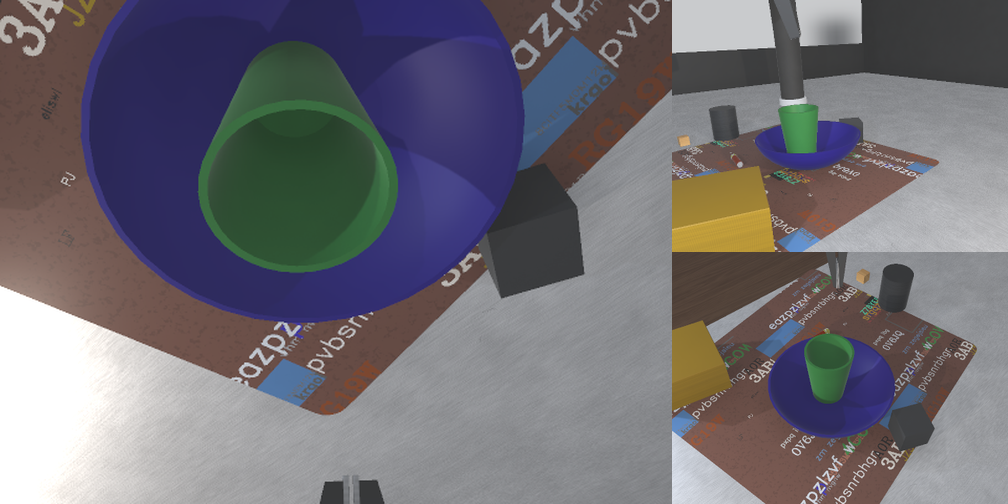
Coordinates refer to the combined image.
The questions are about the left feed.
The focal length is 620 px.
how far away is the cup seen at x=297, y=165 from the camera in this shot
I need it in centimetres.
27 cm from the camera.
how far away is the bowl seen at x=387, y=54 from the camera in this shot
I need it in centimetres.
27 cm from the camera.
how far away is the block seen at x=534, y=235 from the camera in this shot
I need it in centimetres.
29 cm from the camera.
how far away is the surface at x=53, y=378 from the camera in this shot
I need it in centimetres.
38 cm from the camera.
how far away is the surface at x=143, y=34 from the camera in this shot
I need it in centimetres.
23 cm from the camera.
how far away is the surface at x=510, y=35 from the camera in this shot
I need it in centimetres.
27 cm from the camera.
